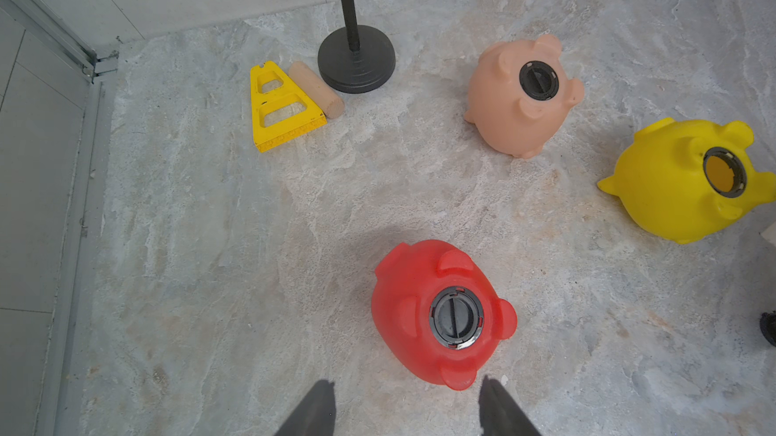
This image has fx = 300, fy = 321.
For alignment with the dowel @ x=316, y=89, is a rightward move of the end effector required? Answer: nope
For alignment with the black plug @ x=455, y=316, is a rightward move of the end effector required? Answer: yep
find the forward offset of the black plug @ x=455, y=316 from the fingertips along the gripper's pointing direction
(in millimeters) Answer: approx. 109 mm
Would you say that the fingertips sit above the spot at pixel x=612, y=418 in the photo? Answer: yep
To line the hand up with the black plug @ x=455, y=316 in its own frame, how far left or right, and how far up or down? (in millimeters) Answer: 36 mm right, 76 mm down
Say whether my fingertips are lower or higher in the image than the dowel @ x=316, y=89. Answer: lower
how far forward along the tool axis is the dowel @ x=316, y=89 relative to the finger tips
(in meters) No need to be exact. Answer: approx. 0.36 m
